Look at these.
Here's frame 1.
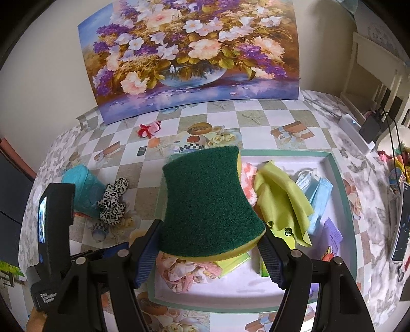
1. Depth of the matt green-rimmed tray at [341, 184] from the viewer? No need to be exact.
roughly 0.19 m
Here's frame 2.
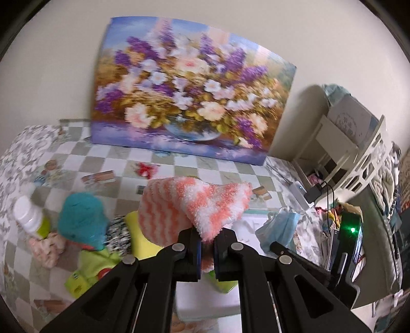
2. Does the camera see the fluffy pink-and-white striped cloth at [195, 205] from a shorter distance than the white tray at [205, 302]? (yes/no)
yes
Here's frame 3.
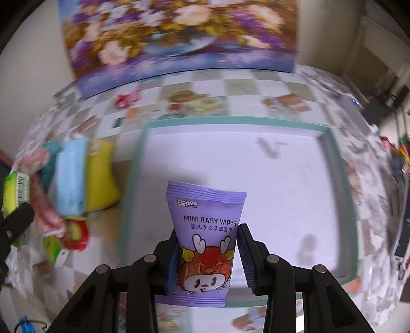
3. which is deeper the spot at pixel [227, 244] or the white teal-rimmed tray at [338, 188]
the white teal-rimmed tray at [338, 188]
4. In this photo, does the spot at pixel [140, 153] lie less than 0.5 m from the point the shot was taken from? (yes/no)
yes
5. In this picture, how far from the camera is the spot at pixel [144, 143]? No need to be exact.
roughly 0.23 m
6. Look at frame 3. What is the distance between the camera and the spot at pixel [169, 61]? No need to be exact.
roughly 0.33 m
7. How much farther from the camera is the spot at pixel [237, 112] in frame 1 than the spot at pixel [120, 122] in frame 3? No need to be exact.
0.05 m
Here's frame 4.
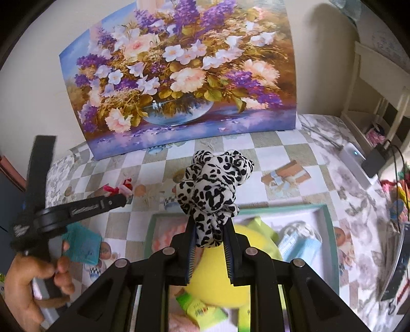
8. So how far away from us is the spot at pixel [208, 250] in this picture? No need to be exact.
roughly 0.16 m
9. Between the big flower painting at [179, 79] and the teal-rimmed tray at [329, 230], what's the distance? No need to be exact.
roughly 0.40 m
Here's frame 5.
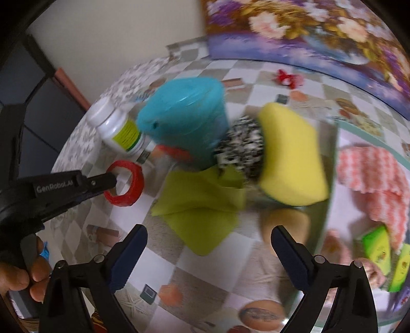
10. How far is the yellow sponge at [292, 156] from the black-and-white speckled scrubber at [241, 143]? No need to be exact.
roughly 0.05 m
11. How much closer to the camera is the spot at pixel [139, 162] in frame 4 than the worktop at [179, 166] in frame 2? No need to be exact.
0.07 m
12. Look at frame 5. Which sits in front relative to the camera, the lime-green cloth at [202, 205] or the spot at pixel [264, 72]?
the lime-green cloth at [202, 205]
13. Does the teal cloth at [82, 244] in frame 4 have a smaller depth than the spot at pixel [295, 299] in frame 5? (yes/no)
no
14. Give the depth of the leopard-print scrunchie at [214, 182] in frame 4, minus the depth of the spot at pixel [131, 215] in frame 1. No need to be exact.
-0.15 m
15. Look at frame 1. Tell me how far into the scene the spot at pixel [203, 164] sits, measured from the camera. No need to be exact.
roughly 0.13 m
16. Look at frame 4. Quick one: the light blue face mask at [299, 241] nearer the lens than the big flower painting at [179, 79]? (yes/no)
yes
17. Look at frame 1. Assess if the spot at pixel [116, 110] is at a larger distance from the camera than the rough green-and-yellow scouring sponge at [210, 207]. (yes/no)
yes
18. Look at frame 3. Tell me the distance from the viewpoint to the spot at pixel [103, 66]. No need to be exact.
roughly 0.31 m
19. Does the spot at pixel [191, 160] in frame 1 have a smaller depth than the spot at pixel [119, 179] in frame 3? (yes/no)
yes
